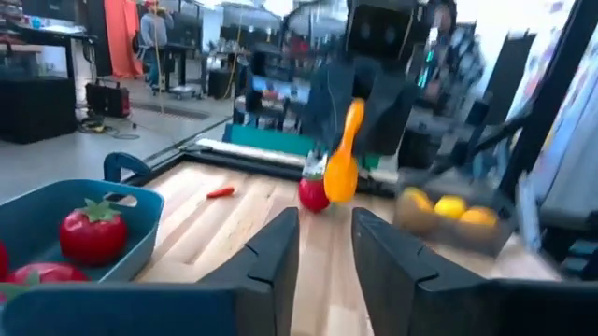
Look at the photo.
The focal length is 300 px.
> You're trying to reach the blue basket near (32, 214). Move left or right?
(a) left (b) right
a
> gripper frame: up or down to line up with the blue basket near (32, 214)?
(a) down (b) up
a
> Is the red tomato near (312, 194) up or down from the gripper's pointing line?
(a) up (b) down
b
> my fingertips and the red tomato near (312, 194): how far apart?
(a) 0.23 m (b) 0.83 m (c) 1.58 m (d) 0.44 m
d
